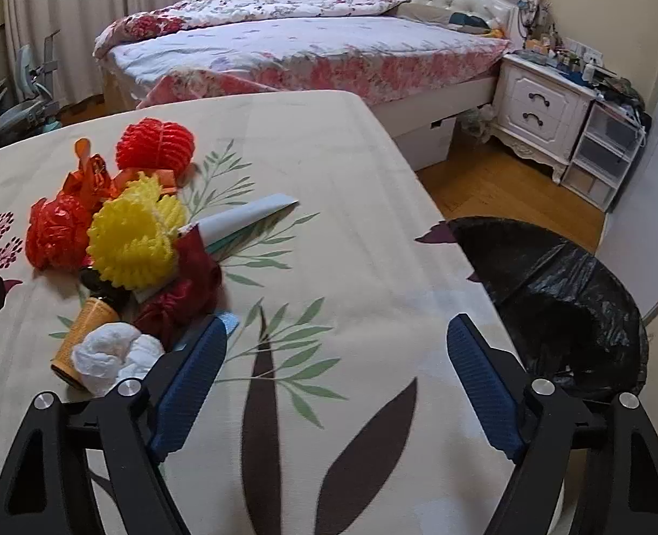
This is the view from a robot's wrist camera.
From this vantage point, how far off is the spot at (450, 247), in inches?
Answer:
8.8
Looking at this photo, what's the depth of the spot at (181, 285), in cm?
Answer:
16.8
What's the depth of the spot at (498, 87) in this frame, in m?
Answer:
1.423
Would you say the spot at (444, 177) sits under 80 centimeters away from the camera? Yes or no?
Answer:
no
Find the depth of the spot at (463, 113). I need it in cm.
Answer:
139.6
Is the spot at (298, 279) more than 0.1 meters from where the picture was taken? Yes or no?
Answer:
yes
